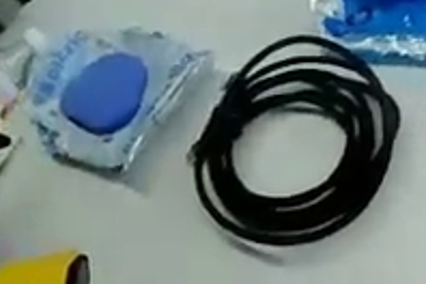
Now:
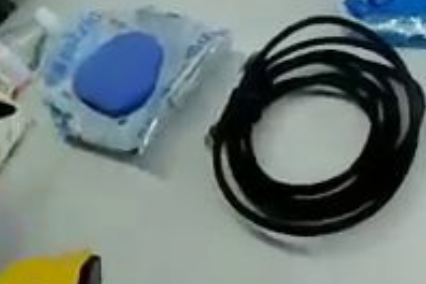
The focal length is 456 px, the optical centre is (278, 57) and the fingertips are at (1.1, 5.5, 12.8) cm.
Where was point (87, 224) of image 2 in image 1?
[73, 235]
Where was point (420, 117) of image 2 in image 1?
[394, 131]
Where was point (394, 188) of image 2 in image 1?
[368, 199]
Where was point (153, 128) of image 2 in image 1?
[138, 144]
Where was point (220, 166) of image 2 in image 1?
[202, 181]
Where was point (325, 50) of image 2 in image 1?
[304, 69]
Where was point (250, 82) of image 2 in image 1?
[231, 101]
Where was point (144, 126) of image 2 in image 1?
[129, 143]
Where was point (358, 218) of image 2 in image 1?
[333, 227]
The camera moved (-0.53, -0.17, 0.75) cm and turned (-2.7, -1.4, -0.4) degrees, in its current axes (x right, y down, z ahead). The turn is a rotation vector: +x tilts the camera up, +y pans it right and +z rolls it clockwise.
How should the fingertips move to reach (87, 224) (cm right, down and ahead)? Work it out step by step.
Same point in image 1: (73, 235)
Lens distortion: too large to triangulate
Depth ≈ 26.3 cm
Right of the camera ≈ -12.5 cm
Down from the camera ≈ 10.9 cm
From the fingertips = (right, down, depth) - fingertips = (-12.5, 10.9, 26.3) - (1.1, 5.5, 12.8) = (-13.6, 5.4, 13.5) cm
Is that point where the fingertips would close? no
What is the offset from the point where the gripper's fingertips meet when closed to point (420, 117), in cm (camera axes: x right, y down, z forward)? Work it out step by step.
Same point in image 1: (394, 131)
Lens distortion: too large to triangulate
Depth ≈ 19.6 cm
Right of the camera ≈ 6.3 cm
Down from the camera ≈ 2.7 cm
From the fingertips = (right, down, depth) - fingertips = (6.3, 2.7, 19.6) - (1.1, 5.5, 12.8) = (5.2, -2.8, 6.8) cm
Is that point where the fingertips would close? no
